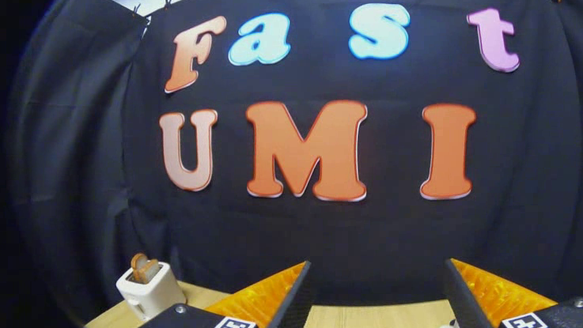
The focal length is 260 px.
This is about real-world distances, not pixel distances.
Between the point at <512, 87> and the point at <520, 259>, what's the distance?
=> 67.5 centimeters.
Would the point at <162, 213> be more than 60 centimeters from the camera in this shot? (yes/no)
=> Yes.
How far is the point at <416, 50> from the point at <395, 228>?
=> 61.0 centimeters.
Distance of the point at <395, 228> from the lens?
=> 67.4 centimeters.
